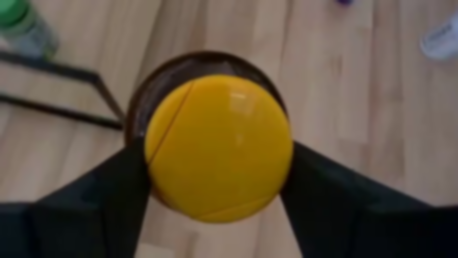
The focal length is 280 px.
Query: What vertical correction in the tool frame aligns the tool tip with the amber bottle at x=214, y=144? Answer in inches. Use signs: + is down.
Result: -0.6
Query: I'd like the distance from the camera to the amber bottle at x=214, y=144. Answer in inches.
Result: 3.3
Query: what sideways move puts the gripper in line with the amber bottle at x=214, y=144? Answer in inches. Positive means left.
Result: +0.1
